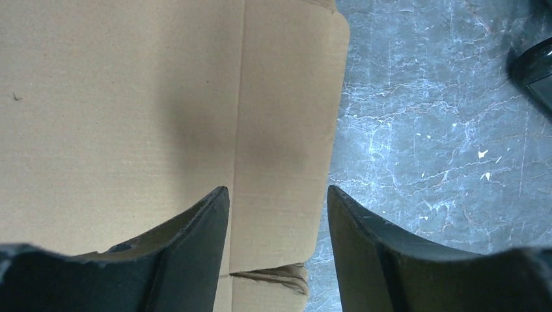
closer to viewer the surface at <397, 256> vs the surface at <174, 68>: The surface at <397, 256>.
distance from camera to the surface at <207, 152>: 17.1 cm.
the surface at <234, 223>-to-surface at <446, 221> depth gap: 7.3 cm.
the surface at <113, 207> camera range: 16.8 cm.
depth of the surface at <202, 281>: 9.7 cm.
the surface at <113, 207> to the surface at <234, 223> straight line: 7.3 cm.
